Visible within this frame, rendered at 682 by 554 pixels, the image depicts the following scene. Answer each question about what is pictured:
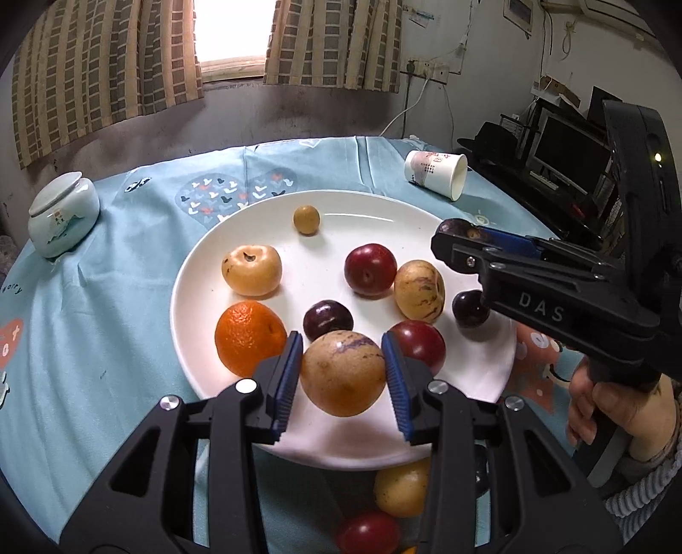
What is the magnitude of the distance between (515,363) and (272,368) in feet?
0.620

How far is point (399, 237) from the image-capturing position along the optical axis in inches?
10.30

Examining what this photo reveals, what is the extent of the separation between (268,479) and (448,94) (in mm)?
1324

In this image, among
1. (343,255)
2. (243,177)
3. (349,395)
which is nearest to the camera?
(349,395)

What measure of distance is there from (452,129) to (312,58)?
0.754 m

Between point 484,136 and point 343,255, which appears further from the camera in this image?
point 484,136

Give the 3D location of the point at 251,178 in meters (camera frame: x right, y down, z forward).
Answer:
(-0.126, -0.129, 0.338)

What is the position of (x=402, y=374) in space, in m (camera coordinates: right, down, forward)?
(0.021, 0.036, 0.085)

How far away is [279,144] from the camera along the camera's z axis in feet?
1.428

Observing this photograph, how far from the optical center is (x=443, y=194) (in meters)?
0.347

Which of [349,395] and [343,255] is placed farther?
[343,255]

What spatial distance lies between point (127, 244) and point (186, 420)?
261 mm

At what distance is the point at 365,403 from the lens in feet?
0.326

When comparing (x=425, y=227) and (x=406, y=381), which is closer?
(x=406, y=381)

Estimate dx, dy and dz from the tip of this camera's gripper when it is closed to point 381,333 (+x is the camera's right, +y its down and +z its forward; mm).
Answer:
(29, 10, 50)

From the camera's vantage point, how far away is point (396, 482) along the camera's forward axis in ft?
0.293

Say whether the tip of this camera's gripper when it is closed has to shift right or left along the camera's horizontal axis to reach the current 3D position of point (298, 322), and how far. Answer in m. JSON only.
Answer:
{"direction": "left", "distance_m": 0.030}

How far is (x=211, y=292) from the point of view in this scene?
18.2cm

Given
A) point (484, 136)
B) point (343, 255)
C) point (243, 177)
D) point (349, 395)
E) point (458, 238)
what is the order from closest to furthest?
1. point (349, 395)
2. point (458, 238)
3. point (343, 255)
4. point (243, 177)
5. point (484, 136)

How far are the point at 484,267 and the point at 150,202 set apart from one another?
1.244 feet

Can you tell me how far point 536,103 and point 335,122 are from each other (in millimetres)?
1103

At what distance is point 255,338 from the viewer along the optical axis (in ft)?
0.421

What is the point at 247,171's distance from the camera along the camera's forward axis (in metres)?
0.347

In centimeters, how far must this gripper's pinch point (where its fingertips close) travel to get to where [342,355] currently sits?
3.0

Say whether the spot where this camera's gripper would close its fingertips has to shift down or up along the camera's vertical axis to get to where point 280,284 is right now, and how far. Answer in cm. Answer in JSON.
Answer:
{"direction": "up", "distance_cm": 2.3}

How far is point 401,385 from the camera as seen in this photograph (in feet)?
0.258

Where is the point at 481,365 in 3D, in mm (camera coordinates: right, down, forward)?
(97, 65, 153)
